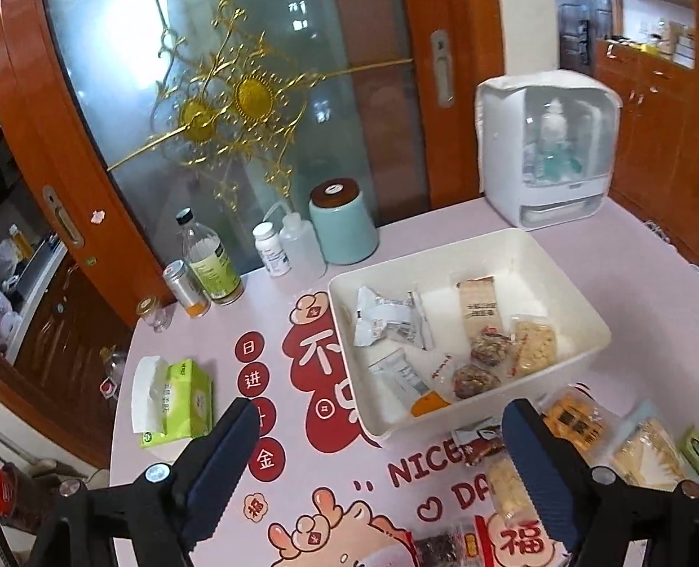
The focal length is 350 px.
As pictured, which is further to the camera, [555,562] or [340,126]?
[340,126]

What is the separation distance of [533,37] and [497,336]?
618mm

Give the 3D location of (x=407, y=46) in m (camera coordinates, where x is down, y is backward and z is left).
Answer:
(-0.439, -0.523, -0.096)

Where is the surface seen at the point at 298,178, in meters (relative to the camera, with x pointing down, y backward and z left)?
(-0.204, -0.650, 0.100)

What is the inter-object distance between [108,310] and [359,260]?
5.065 ft

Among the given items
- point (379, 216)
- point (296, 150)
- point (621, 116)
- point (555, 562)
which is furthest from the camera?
point (621, 116)

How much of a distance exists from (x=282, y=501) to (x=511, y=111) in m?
0.65

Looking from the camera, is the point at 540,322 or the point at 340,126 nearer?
the point at 540,322

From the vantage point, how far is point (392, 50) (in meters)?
0.53

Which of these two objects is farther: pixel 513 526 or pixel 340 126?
pixel 340 126

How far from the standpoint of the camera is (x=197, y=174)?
0.59 m

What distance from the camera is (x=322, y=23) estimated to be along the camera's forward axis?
0.47m

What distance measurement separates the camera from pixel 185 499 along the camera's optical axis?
63 millimetres

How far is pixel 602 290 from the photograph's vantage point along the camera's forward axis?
47.1cm

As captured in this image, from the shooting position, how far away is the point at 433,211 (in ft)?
2.37

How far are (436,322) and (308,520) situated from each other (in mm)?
330

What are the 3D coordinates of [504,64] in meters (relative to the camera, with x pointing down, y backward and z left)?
(-0.446, -0.539, -0.295)

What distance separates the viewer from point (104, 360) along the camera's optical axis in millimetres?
1283

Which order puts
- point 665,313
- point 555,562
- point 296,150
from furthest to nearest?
point 296,150 → point 665,313 → point 555,562

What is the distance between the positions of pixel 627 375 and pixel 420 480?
0.32 metres

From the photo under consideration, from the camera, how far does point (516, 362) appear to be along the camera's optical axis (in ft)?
1.28

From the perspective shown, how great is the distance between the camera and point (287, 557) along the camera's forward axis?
303 millimetres

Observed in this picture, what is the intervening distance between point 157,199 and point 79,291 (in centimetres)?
120.1
